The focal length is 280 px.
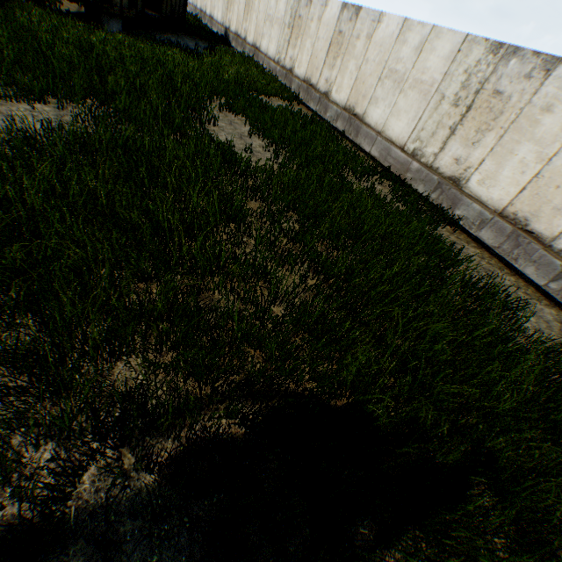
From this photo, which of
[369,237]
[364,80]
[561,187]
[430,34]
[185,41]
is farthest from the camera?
[185,41]

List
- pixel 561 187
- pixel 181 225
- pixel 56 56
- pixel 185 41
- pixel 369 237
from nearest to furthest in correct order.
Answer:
1. pixel 181 225
2. pixel 369 237
3. pixel 561 187
4. pixel 56 56
5. pixel 185 41

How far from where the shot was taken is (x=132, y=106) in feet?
21.1

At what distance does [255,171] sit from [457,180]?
5634 mm

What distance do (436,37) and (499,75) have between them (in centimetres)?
241

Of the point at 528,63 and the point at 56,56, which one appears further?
the point at 56,56

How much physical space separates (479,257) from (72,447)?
27.0ft

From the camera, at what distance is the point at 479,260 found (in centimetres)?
682

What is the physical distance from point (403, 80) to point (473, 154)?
360 cm

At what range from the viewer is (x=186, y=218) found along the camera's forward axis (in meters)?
3.88

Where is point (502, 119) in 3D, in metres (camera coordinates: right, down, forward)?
(5.30, -3.85, 6.71)

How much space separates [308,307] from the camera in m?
3.40

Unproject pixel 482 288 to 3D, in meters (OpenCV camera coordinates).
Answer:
(3.96, 0.15, 5.52)

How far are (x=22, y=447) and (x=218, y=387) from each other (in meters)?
1.42

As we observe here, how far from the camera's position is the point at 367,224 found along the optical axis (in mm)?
6031

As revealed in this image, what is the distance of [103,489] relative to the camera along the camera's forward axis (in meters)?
2.01

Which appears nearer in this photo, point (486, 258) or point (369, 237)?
point (369, 237)

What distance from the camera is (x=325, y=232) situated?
516 centimetres

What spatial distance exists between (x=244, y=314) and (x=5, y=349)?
1.99m

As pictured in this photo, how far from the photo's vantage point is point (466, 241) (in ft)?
24.3

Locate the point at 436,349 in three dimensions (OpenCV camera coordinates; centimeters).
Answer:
(190, 83, 342)

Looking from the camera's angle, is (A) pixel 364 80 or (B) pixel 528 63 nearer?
(B) pixel 528 63

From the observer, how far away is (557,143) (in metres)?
5.93
